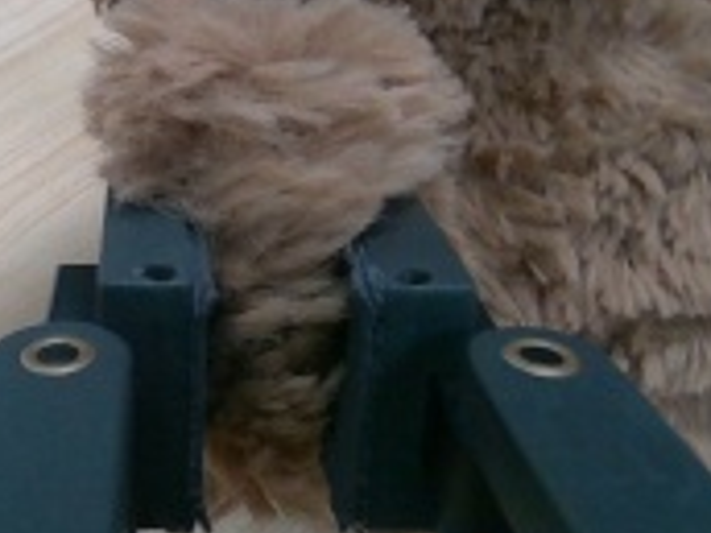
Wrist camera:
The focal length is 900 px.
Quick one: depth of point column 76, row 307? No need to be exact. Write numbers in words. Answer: Nine centimetres
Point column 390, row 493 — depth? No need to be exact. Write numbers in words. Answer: Nine centimetres
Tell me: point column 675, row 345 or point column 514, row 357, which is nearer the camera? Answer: Point column 514, row 357
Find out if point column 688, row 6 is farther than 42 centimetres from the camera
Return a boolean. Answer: False
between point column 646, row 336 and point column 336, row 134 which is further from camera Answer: Point column 646, row 336
